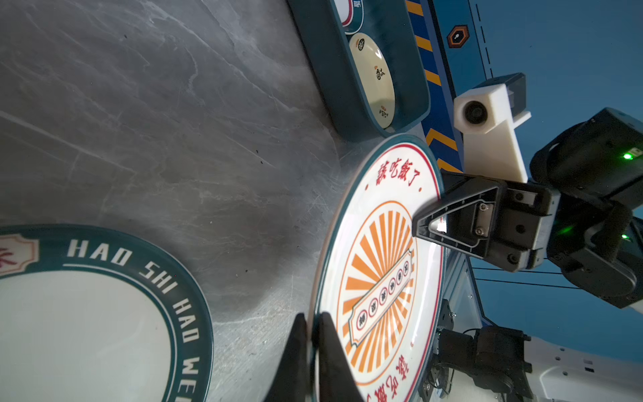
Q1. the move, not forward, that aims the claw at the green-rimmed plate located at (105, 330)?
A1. left by 13.5 cm, then down by 5.0 cm

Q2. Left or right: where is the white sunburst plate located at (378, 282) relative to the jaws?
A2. right

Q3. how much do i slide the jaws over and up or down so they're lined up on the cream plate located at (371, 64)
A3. right by 10.8 cm, then up by 10.5 cm

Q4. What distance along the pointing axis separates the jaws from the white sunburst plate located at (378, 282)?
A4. 4.8 cm

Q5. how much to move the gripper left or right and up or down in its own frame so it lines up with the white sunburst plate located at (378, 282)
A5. right by 4.3 cm, then down by 2.7 cm

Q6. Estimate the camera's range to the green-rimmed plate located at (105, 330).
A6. 14.6 cm

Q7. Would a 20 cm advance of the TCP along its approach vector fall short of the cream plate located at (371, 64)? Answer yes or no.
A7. yes

